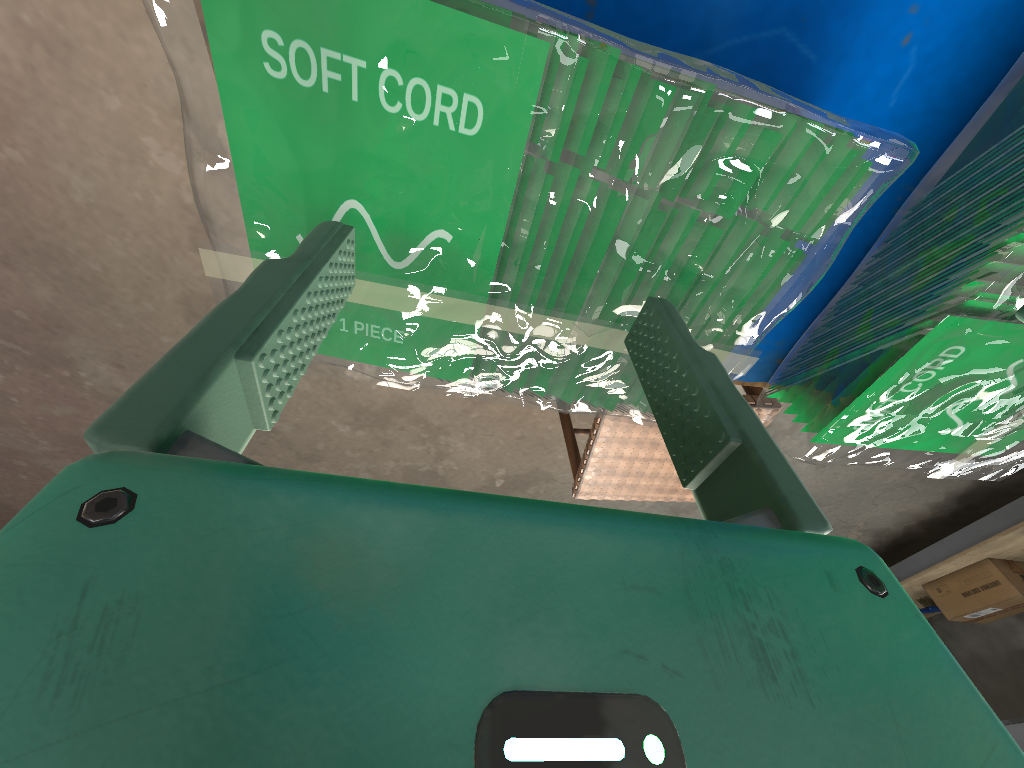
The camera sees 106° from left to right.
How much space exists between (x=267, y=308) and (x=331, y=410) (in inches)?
52.95

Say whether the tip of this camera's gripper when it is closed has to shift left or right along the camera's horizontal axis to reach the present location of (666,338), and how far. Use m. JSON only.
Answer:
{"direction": "right", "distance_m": 0.053}

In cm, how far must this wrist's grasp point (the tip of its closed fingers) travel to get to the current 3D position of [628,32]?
11.2

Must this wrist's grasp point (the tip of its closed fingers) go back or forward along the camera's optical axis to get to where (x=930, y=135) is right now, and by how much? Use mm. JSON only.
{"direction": "forward", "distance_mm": 33}

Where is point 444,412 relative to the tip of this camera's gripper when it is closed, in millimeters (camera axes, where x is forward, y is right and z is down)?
(1180, -228, 131)

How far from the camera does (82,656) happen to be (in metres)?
0.03

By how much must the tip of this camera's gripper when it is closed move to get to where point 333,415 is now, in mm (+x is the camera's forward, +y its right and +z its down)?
(1179, -606, 142)

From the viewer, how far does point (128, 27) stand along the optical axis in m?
0.67

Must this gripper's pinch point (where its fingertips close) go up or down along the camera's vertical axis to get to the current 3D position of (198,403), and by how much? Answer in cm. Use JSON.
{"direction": "down", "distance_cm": 3.7}

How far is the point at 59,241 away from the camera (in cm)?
91.0

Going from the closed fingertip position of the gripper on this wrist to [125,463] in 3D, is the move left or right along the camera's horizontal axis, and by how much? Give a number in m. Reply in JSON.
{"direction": "left", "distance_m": 0.039}

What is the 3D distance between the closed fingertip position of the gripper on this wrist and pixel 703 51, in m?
0.13

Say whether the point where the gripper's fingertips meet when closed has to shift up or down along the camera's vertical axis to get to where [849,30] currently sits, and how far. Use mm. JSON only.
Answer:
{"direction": "up", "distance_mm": 103}

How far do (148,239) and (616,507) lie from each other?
1816 mm

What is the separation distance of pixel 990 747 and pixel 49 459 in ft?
7.49

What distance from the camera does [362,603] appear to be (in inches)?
1.48

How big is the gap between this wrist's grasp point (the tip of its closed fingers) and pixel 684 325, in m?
0.06

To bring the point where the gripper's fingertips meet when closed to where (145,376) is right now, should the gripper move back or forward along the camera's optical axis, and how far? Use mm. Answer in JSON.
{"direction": "back", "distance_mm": 78}

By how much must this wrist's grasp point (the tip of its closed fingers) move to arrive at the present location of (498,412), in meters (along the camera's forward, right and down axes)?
(1.186, -0.044, 0.132)

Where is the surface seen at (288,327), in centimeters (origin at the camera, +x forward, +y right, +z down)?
(8.7, -5.0, -1.3)
